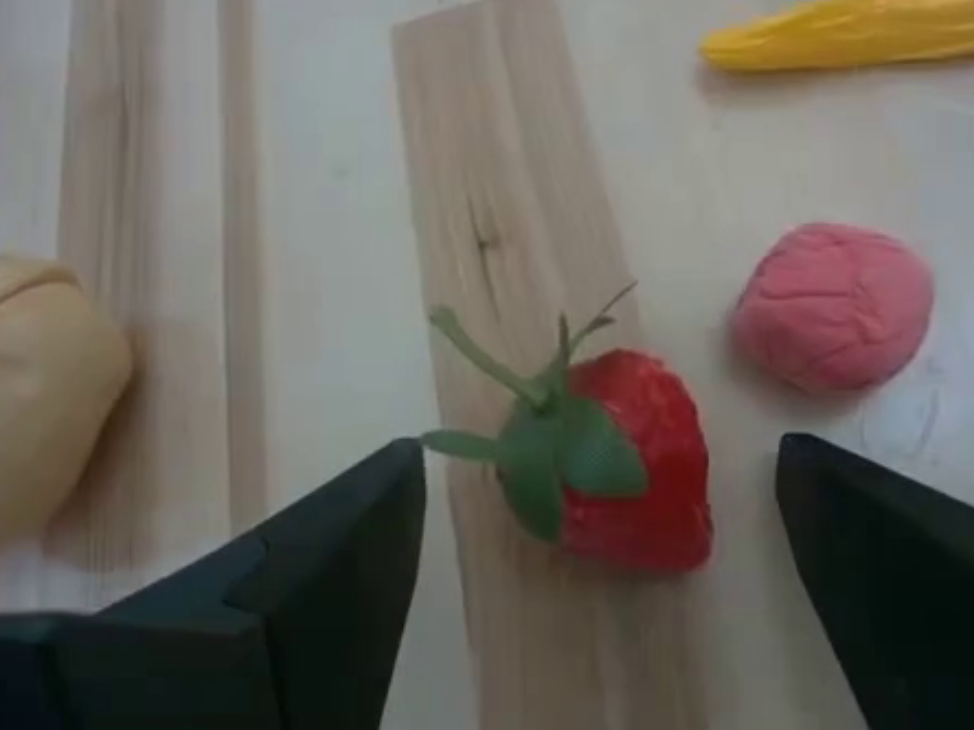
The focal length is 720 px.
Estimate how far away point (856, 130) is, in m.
0.130
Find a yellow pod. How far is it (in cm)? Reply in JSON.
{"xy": [968, 14], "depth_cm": 12.2}
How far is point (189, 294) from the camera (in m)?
0.152
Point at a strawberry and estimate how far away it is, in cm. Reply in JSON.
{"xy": [599, 452], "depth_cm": 9.1}
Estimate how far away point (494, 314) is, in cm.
13.5
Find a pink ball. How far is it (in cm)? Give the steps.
Location: (832, 310)
Endpoints: (757, 268), (915, 348)
Size in the image = √((915 - 757)² + (348 - 268)²) = 177 px
Real size ≈ 2.5 cm
Distance from the camera = focal length · real size / size in the image = 720 · 2.5 / 177 = 10.2 cm
